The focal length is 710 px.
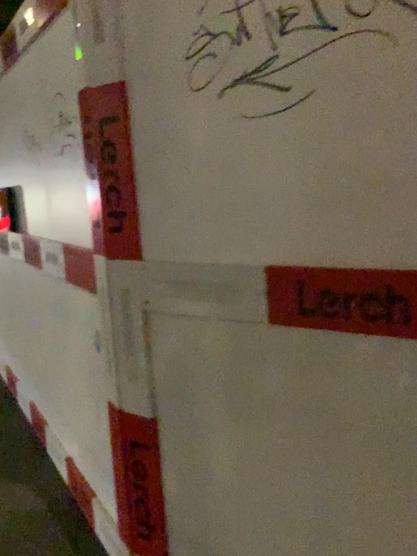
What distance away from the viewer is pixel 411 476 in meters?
1.58

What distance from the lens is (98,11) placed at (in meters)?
2.11

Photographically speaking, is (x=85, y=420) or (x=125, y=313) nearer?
(x=125, y=313)

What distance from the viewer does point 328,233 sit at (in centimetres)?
165

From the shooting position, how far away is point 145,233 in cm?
212

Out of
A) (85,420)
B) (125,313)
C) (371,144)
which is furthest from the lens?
(85,420)

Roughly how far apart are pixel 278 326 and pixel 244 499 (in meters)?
0.55

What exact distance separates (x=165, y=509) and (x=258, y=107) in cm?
128

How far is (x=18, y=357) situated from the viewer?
13.6 ft

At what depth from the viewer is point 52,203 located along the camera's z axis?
307cm

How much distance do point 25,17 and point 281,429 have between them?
2064 mm

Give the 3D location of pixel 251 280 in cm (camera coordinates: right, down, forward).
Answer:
(11, 1, 183)

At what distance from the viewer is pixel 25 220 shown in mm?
3522

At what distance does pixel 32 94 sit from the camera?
3182 millimetres

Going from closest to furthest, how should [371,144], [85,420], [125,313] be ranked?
1. [371,144]
2. [125,313]
3. [85,420]

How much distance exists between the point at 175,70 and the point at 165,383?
897 mm

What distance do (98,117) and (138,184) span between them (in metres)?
0.25

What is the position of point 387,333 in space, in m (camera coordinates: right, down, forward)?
(0.40, 0.12, 1.56)

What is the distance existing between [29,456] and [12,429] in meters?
0.47

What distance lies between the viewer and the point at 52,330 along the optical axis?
3.30 m

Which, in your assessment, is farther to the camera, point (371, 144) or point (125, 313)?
point (125, 313)

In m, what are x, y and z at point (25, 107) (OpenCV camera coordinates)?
(-0.83, -0.77, 3.31)
